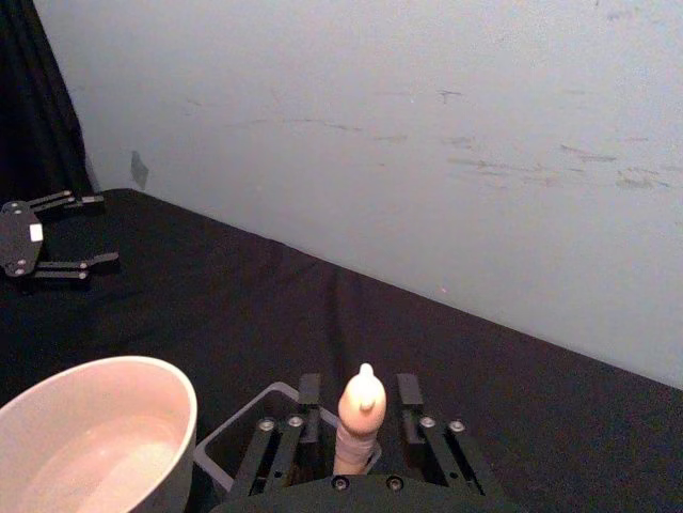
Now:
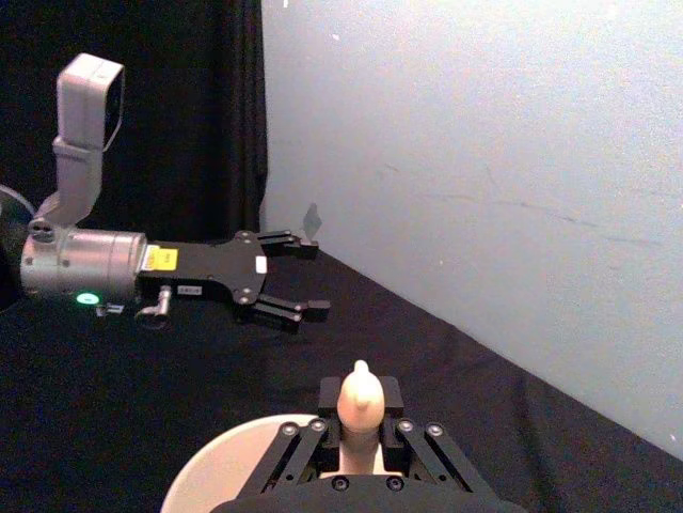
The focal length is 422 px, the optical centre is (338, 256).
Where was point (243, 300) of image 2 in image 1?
[19, 272]
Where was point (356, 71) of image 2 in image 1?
out of view
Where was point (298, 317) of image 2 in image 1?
[84, 275]
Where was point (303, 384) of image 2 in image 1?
[138, 330]
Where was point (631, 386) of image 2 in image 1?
[413, 260]
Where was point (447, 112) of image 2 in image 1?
[225, 37]
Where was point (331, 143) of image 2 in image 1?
[131, 84]
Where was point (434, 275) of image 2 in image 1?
[257, 200]
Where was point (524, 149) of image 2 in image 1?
[296, 66]
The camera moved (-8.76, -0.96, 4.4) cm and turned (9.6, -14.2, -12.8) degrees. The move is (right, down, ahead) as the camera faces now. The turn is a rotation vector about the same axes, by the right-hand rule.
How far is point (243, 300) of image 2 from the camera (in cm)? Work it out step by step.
In image 1: (19, 272)
Lens distortion: small
With the camera's turn undone = (19, 272) rotated by (-9.6, 14.2, 12.8) degrees = (154, 285)
Disparity in x = 154 − 243 = -89 px
Pixels from centre = 154 − 338 = -184 px
Depth = (focal length × move right − pixels from centre × move ahead) ÷ disparity = (422 × (-8.76) − (-184) × 4.4) ÷ (-89) = (-3696.72 − (-809.6)) ÷ (-89) = -2887.12 ÷ (-89) = 32.4 cm
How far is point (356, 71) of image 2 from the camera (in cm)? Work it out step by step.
In image 1: out of view, so can't triangulate
Estimated depth ≈ 65.7 cm
